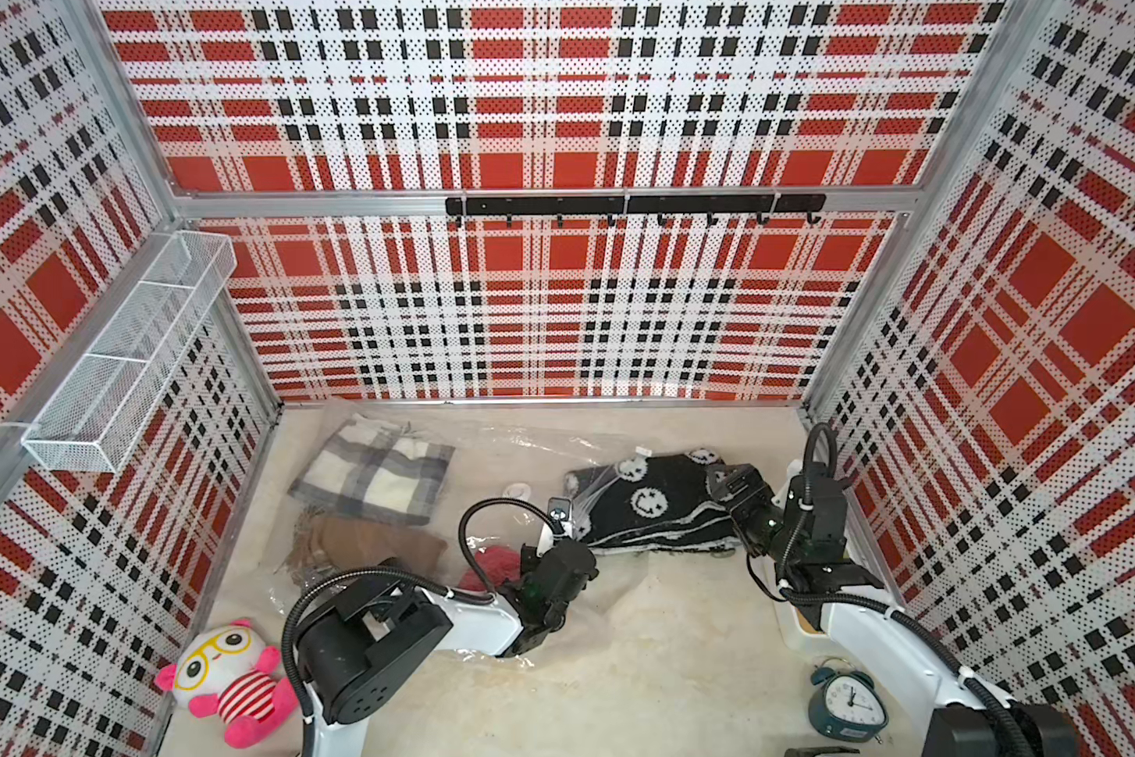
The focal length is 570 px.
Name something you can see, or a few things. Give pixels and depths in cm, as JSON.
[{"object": "pink striped plush toy", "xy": [225, 673], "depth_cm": 79.0}]
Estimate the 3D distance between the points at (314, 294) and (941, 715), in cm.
107.4
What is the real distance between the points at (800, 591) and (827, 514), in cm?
9.3
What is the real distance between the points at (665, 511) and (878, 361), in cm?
50.2
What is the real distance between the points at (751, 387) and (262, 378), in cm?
104.6
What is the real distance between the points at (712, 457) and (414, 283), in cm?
63.5
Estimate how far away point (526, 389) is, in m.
1.283
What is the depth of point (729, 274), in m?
1.051
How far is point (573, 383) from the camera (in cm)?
128.0
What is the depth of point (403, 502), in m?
1.013
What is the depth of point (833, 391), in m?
1.202
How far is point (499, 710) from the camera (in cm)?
84.0
